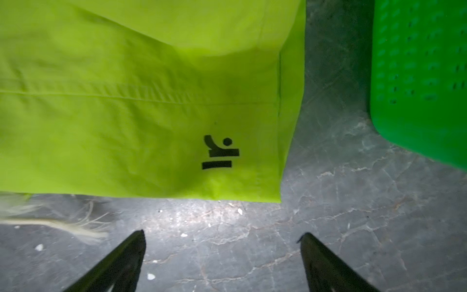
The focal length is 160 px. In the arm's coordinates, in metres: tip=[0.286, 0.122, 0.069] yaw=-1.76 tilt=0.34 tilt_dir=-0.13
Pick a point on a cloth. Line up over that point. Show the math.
Cloth: at (151, 94)
Spot straight below the gripper: (222, 203)
Error right in the picture ≈ -0.051 m
Error up in the picture ≈ 0.082 m
Picture right, in the arm's axes = (cos(yaw), sin(yaw)) = (cos(-1.76), sin(-1.76)) = (-0.188, -0.982)
Picture up, in the arm's axes = (-sin(yaw), cos(yaw)) = (0.982, -0.188)
Move = error right × picture right + error up × picture up = -0.051 × (-0.188, -0.982) + 0.082 × (0.982, -0.188) = (0.090, 0.035) m
Goal = tip + move = (0.286, 0.122) + (0.090, 0.035) = (0.376, 0.157) m
Distance to move = √(0.090² + 0.035²) = 0.097 m
Lined up before the move (within 0.02 m)? 0.097 ≥ 0.02, so no
